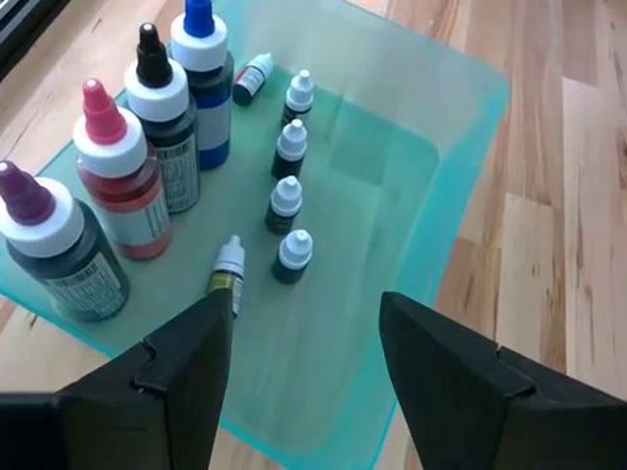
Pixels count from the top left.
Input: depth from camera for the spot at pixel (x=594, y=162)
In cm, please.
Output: 34.9 cm.
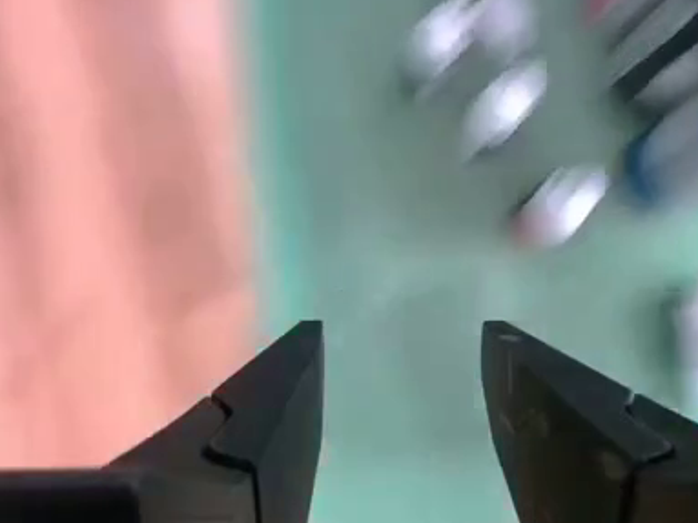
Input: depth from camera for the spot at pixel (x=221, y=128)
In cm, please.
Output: 22.6 cm.
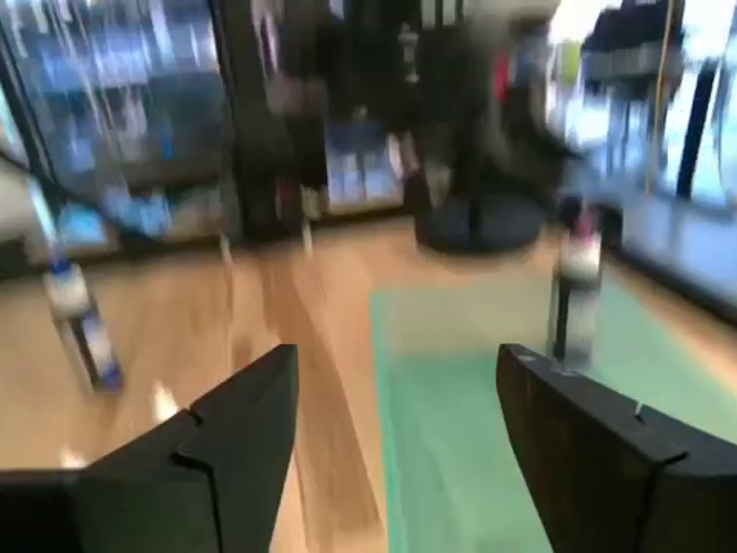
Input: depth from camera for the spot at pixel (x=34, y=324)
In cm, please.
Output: 52.1 cm.
